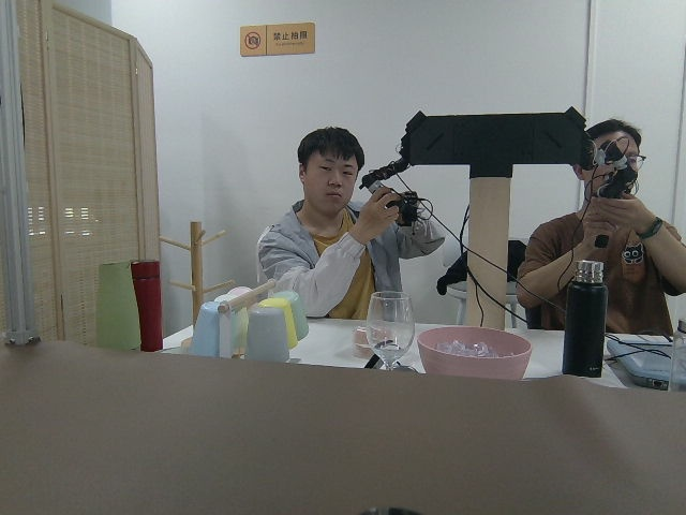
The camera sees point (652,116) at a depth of 2337 millimetres.
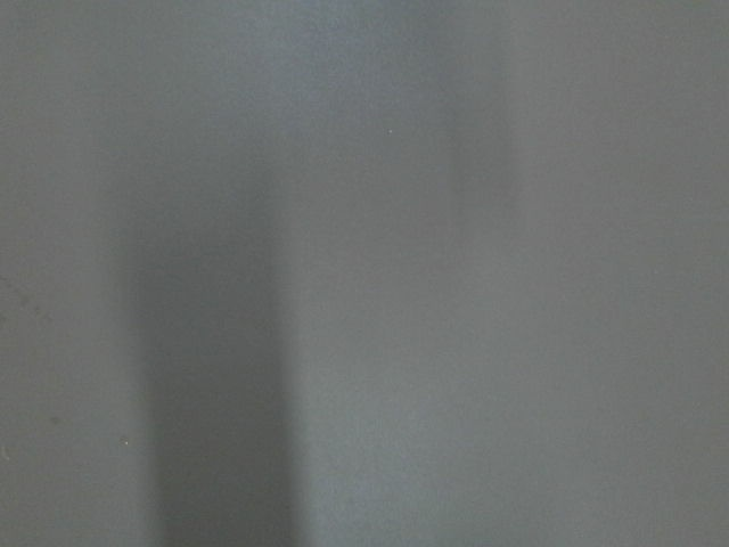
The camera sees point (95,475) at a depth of 345 millimetres.
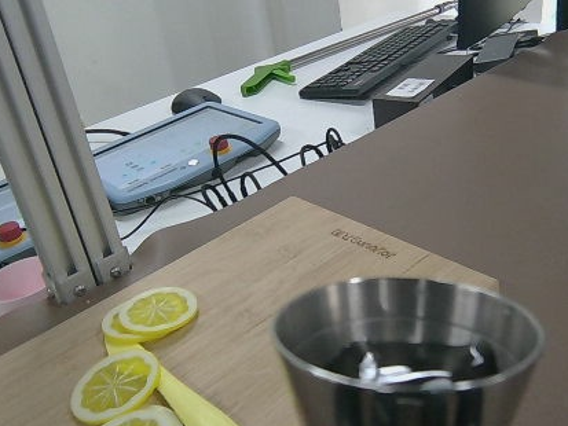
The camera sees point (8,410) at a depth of 436 millimetres.
